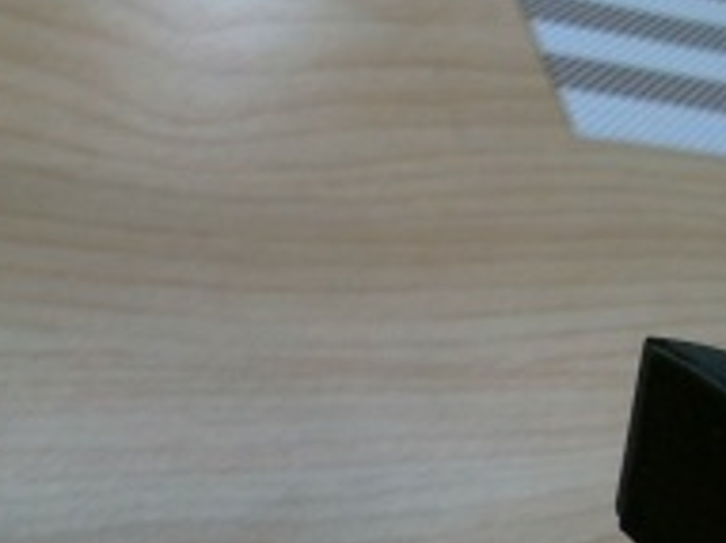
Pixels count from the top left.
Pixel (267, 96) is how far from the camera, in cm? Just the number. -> 16.3
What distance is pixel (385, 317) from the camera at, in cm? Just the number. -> 14.6
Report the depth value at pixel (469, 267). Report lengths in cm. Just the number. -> 16.0
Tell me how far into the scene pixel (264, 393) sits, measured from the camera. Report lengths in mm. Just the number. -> 127
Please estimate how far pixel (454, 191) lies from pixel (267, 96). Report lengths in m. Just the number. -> 0.041
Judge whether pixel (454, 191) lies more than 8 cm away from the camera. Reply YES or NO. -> YES.
